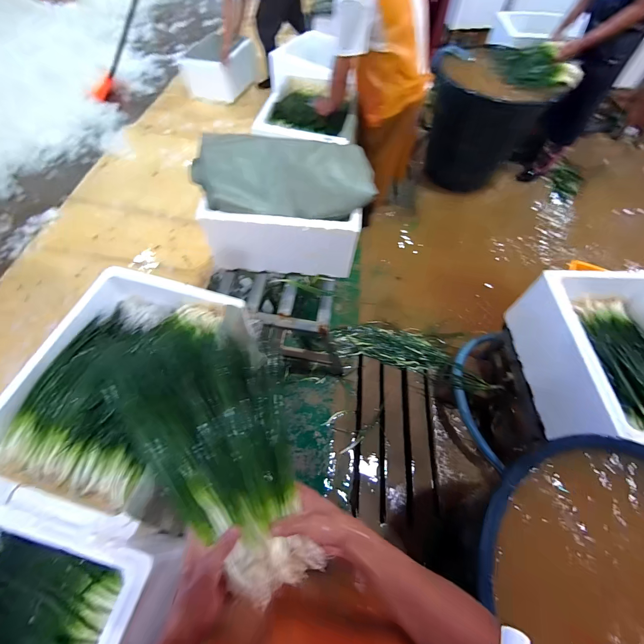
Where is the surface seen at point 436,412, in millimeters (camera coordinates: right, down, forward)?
(571, 453, 1534)

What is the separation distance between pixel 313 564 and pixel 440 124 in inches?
96.35

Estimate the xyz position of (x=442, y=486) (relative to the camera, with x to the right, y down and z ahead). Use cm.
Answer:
(52.3, 71.2, 132.5)

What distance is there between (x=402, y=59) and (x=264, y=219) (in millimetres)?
923

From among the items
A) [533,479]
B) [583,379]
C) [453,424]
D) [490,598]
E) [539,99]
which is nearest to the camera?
[490,598]

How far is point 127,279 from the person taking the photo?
981 mm

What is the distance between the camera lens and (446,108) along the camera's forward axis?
1950mm

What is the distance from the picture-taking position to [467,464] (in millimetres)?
1428

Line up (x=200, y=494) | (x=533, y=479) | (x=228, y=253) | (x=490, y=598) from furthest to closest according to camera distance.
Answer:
(x=228, y=253)
(x=533, y=479)
(x=490, y=598)
(x=200, y=494)

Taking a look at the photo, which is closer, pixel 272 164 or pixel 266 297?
pixel 272 164

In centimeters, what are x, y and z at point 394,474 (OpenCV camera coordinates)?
(32.9, 69.0, 138.4)

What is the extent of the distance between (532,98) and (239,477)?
2345 millimetres

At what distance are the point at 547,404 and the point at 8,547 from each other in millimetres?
1660

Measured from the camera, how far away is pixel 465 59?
2.073m

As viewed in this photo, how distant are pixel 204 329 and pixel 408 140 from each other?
156.3cm

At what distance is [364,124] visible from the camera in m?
1.545

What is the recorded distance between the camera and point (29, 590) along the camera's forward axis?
79.5 cm

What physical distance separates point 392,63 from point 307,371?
145.0 cm

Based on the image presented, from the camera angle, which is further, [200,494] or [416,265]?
[416,265]

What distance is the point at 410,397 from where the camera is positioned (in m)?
1.562

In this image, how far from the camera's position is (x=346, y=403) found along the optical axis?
1.545m

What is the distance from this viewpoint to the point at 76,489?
2.266 feet

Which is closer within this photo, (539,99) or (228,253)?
(228,253)
